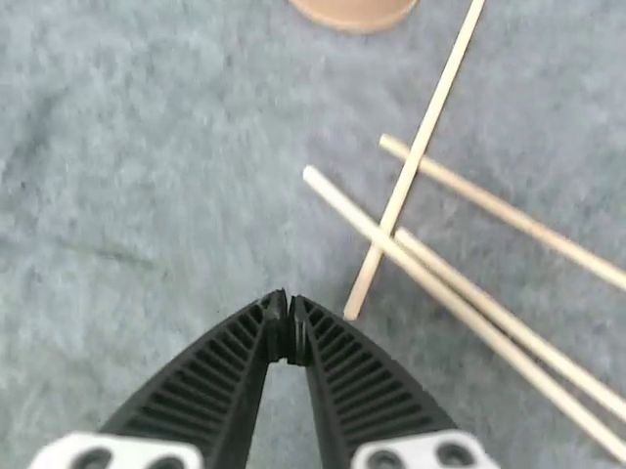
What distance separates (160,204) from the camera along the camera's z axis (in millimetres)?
185

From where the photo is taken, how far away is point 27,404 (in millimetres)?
158

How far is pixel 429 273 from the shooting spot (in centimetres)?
18.2

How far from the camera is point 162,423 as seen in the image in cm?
8.0

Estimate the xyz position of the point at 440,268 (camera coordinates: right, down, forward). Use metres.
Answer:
(0.049, 0.014, 0.184)

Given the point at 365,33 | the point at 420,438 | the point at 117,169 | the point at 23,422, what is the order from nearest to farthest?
the point at 420,438, the point at 23,422, the point at 117,169, the point at 365,33

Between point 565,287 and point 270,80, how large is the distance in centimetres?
16.0

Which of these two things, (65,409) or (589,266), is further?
(589,266)

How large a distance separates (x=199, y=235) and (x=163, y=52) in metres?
0.092

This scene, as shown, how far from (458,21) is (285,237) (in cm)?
14.4

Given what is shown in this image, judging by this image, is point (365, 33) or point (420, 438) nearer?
point (420, 438)

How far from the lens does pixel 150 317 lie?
0.171m

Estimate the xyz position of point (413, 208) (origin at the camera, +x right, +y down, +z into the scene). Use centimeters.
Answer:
(4.0, -1.2, 19.3)

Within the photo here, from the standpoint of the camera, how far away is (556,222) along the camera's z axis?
0.196 m

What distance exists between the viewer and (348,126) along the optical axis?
203 mm

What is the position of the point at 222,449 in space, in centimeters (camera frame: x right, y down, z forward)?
(-1.7, 3.7, 7.7)

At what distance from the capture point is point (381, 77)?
8.34 inches

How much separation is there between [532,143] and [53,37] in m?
0.229

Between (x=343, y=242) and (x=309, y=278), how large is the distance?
21mm

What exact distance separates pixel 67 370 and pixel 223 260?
68 mm

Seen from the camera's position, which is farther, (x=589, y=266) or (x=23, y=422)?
(x=589, y=266)

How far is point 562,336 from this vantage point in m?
0.181

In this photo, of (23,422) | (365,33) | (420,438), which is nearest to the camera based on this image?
(420,438)
